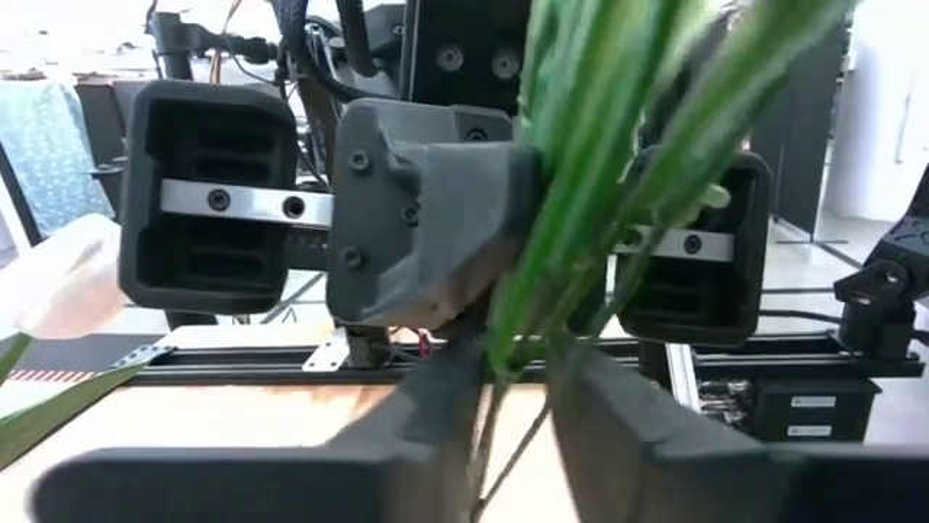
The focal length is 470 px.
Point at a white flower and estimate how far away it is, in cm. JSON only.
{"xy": [63, 298], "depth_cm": 15.1}
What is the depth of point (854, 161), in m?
3.236
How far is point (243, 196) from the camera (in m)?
0.128
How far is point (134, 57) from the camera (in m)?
4.228
